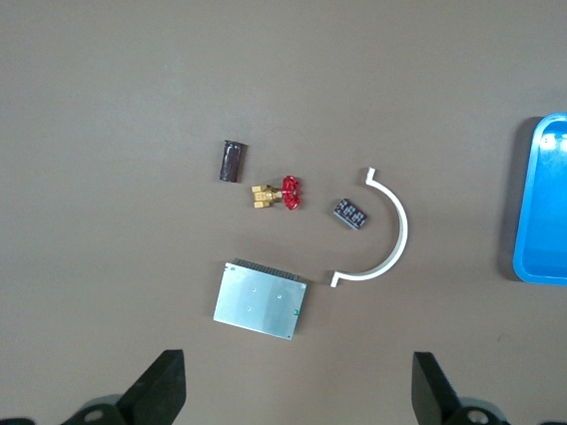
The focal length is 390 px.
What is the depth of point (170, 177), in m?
0.616
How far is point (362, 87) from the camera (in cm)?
59.2
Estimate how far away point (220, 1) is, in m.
0.573
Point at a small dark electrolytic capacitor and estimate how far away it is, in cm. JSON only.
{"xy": [234, 150], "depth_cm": 59.1}
